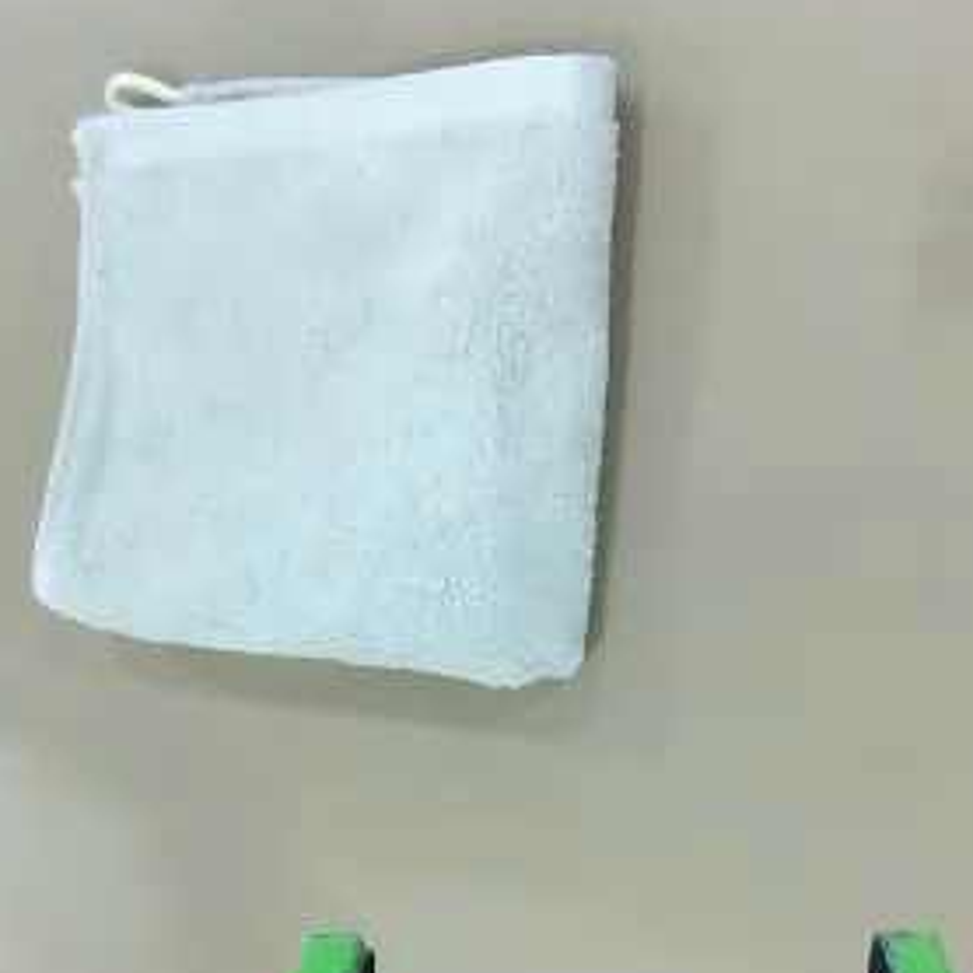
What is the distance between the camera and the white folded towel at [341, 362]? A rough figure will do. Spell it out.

thirty-eight centimetres

